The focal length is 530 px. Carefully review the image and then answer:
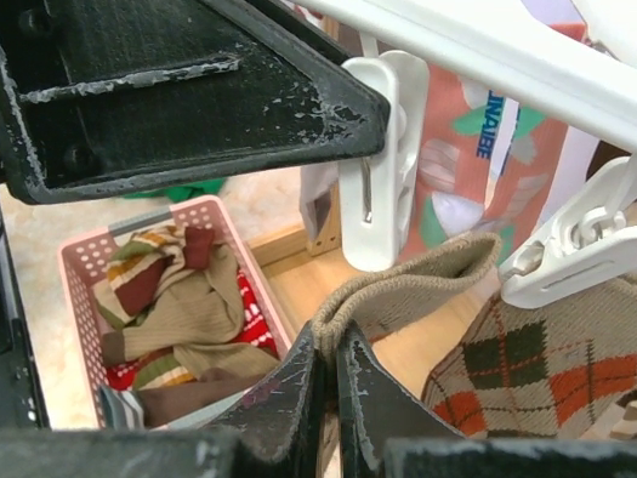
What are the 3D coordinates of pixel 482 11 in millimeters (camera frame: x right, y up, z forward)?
(31, 43, 99)

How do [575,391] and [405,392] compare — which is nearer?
[405,392]

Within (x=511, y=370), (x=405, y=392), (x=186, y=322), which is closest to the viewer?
(x=405, y=392)

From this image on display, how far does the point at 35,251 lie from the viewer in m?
0.768

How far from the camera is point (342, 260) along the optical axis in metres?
0.739

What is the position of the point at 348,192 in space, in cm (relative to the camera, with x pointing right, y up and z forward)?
(0.8, 1.2, 13.1)

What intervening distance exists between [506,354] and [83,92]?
0.597 ft

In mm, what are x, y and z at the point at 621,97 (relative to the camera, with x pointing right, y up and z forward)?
(60, 28, 101)

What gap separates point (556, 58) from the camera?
100 mm

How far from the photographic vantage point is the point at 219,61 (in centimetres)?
11.7

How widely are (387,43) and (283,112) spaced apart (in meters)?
0.027

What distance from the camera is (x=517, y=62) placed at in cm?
10.1

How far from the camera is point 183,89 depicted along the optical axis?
0.122m

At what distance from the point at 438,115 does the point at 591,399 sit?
0.839 feet

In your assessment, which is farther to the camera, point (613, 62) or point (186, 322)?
point (186, 322)

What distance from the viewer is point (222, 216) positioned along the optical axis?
2.295 ft

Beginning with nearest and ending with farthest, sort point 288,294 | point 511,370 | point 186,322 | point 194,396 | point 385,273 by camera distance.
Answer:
point 385,273, point 511,370, point 194,396, point 186,322, point 288,294

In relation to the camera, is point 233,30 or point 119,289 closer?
point 233,30

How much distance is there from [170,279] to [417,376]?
1.071ft

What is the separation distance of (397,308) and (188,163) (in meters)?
0.069

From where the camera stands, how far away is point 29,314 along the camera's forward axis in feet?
2.295

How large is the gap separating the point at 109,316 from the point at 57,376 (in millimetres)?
93

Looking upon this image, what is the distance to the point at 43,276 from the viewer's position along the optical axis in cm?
74.0
